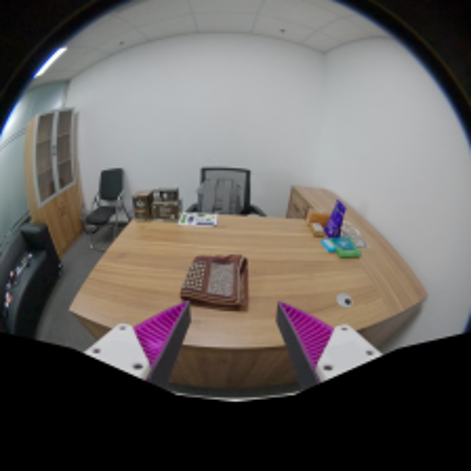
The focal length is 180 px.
Q1. Estimate the brown patterned towel's real width, not how big it looks in the image.
A1. The brown patterned towel: about 190 millimetres.

